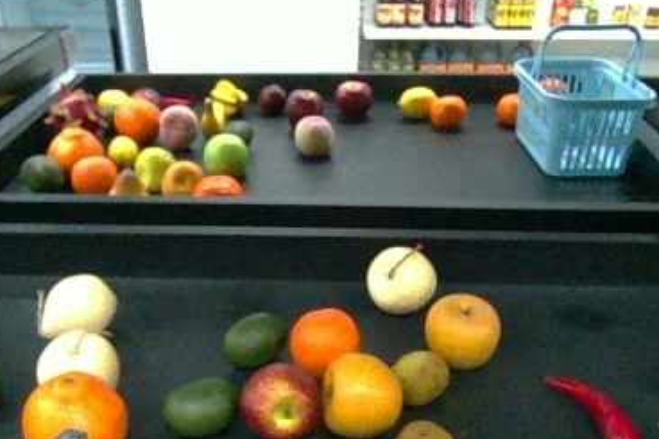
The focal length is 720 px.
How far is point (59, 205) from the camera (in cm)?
108.3
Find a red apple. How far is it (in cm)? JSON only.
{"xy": [278, 398], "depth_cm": 68.7}
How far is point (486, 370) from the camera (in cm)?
82.4
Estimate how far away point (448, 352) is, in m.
0.80
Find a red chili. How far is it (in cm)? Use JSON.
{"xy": [622, 438], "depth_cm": 69.2}
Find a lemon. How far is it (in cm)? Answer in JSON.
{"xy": [414, 101], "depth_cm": 163.8}
